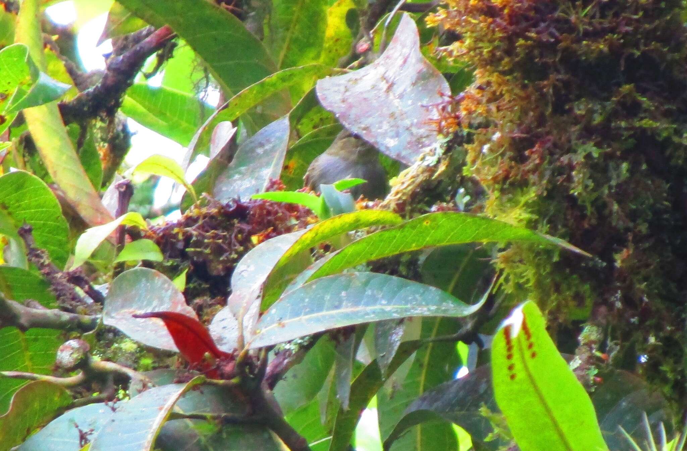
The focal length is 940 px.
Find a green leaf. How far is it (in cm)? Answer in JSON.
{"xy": [433, 236], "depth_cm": 55.3}
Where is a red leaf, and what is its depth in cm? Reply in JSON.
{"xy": [188, 337], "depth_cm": 57.9}
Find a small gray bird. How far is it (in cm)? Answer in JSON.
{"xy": [349, 166], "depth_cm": 72.7}
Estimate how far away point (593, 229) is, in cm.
59.6
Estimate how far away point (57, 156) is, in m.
0.830
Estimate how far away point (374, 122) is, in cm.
66.1
